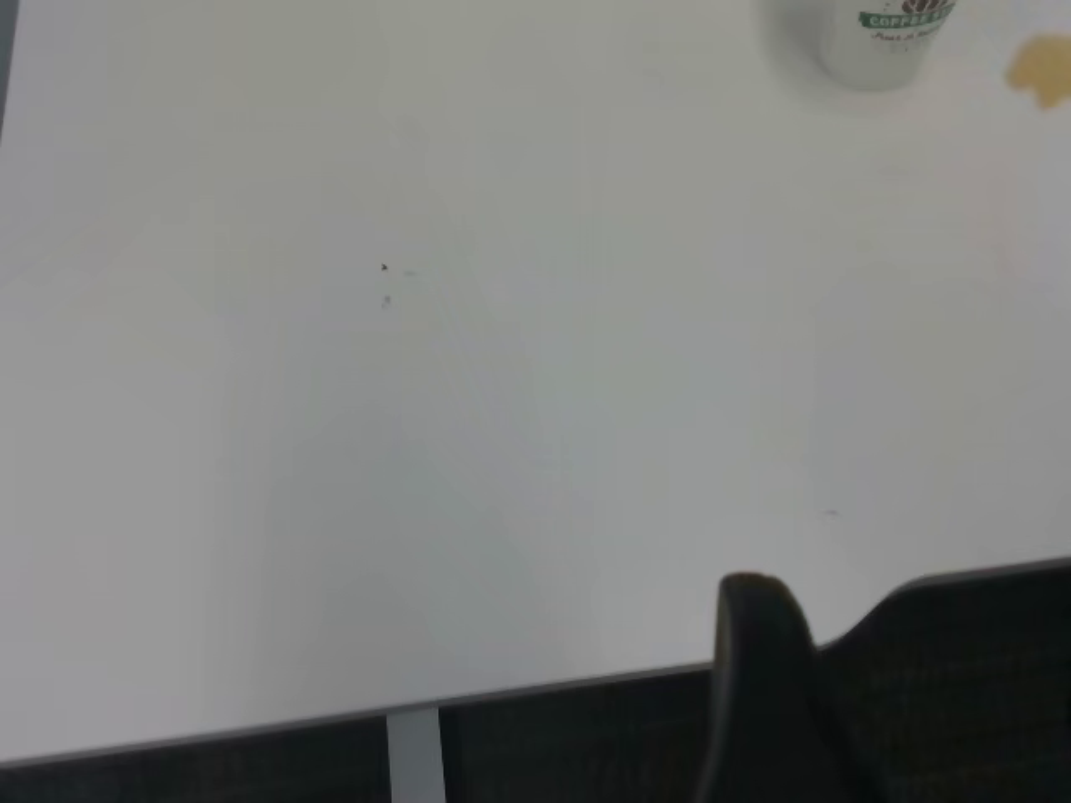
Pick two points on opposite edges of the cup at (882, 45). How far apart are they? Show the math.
Real size ≈ 6.0 cm
Endpoints: (820, 45), (929, 45)
Size in the image = 929 − 820 = 109 px
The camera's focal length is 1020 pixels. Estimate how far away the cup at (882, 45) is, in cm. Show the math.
Depth = focal length × real size ÷ size in the image = 1020 × 6.0 ÷ 109 = 56.1 cm
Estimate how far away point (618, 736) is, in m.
1.244
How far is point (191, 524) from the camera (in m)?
0.490
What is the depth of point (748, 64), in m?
0.611
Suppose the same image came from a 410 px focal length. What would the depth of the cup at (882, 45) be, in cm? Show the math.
Depth = focal length × real size ÷ size in the image = 410 × 6.0 ÷ 109 = 22.6 cm
